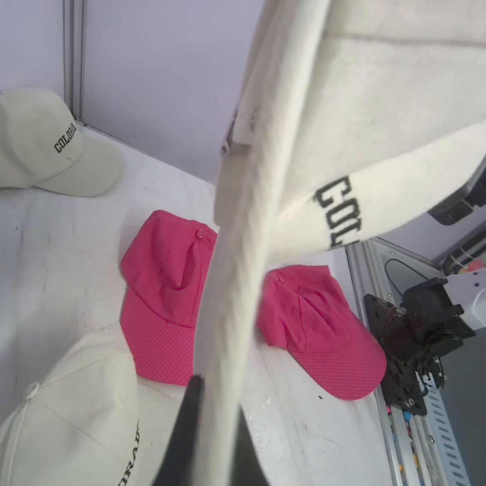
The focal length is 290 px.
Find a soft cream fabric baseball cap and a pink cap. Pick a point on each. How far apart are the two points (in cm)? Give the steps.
Soft cream fabric baseball cap: at (27, 145), depth ≈ 47.3 cm
Pink cap: at (165, 260), depth ≈ 43.0 cm
Offset in the image plane ≈ 28.8 cm
Depth offset = 47.3 - 43.0 = 4.3 cm
Total distance = √(offset in the image plane² + depth offset²) = √(28.8² + 4.3²) = 29.1 cm
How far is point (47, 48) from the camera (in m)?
0.55
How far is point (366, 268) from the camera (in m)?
0.68
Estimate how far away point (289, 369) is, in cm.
44.3
